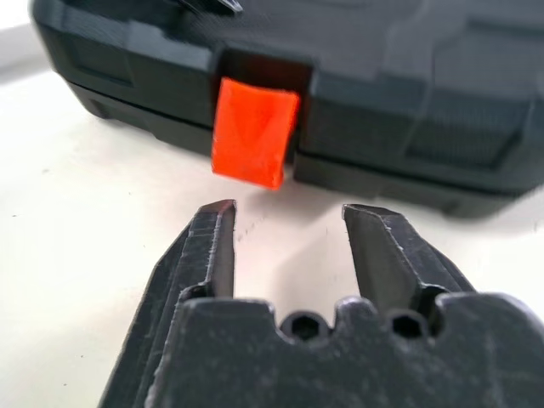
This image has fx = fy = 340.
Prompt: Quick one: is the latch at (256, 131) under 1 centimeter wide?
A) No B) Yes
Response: A

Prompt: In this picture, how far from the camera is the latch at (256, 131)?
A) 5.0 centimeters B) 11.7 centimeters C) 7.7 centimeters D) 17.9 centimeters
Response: B

